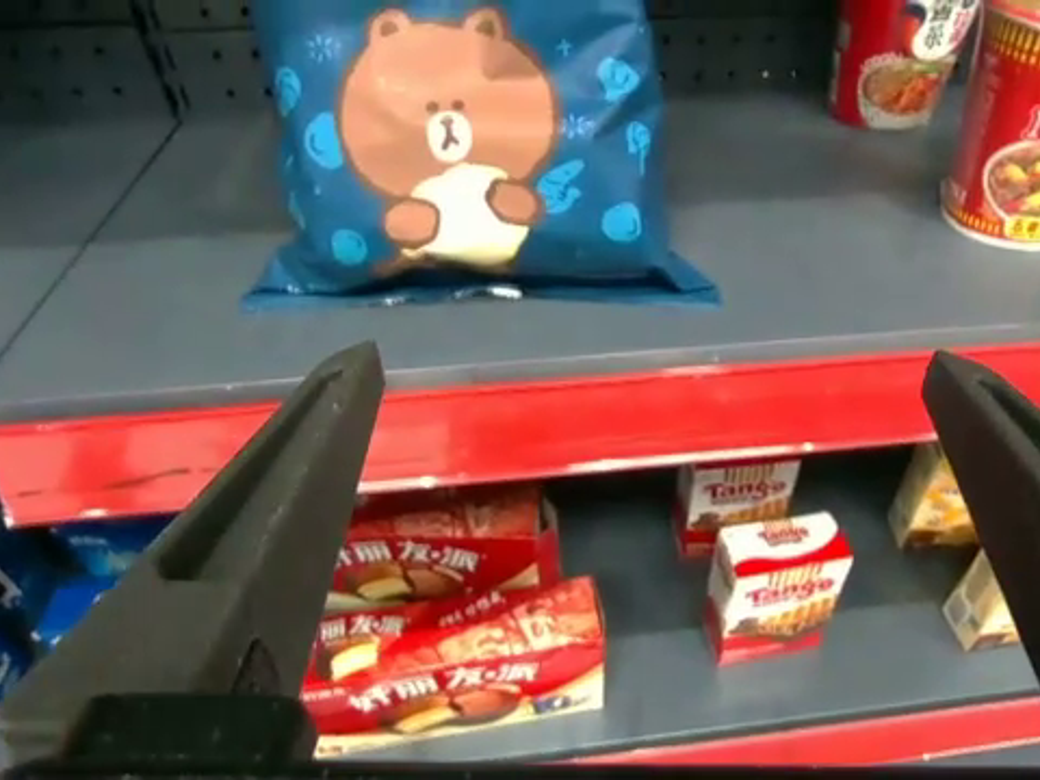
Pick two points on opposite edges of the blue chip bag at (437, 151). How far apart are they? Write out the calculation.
True size ≈ 15.8 cm
Edges: (282, 151), (661, 151)
Size in the image = 661 - 282 = 379 px
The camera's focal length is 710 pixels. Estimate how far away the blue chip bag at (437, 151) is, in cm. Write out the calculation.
Depth = focal length × true size / size in the image = 710 × 15.8 / 379 = 29.6 cm
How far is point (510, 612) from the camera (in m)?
0.543
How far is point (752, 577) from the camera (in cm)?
55.4
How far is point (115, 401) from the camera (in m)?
0.278
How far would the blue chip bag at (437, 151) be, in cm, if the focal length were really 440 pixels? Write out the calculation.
Depth = focal length × true size / size in the image = 440 × 15.8 / 379 = 18.3 cm
